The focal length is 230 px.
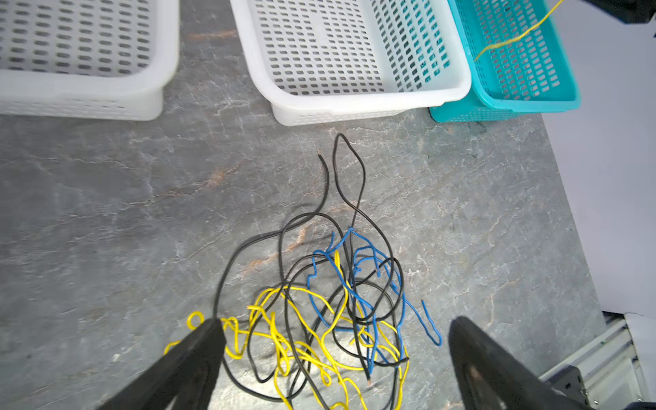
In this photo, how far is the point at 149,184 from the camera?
235 millimetres

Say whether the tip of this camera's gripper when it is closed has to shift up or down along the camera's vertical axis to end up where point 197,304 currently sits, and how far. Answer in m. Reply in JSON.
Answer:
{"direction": "down", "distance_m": 0.045}

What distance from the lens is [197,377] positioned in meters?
0.080

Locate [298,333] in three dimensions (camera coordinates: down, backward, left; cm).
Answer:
(13.7, -25.8, 3.8)

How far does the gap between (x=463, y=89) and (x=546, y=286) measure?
388 mm

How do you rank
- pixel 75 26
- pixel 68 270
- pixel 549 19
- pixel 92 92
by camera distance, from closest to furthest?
pixel 92 92, pixel 68 270, pixel 75 26, pixel 549 19

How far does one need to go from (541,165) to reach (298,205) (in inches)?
21.20

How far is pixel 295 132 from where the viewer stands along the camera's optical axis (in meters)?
0.302

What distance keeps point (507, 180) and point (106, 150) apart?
1.957ft

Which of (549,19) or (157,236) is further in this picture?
(549,19)

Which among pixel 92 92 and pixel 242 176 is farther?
pixel 242 176

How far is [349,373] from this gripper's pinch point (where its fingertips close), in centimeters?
22.2

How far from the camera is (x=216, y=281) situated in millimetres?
240

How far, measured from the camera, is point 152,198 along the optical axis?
23.3 centimetres

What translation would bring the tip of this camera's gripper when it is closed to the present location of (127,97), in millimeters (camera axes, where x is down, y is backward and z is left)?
(-116, -60, 136)

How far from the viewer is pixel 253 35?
19.0 centimetres

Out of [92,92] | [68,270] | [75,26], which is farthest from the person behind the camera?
[75,26]

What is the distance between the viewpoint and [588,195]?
1.604ft

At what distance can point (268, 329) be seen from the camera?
24.8 centimetres

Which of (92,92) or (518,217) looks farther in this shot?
(518,217)

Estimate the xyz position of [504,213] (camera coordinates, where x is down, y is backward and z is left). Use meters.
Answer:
(0.019, -0.418, -0.311)

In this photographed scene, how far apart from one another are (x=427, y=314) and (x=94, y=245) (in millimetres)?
381

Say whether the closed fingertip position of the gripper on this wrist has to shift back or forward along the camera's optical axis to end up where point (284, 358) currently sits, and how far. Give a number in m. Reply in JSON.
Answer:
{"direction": "forward", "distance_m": 0.148}

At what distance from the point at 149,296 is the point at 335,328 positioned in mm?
193

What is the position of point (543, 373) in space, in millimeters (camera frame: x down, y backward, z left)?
(264, -377, -346)

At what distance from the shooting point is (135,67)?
0.801ft

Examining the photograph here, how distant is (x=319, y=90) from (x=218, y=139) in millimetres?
147
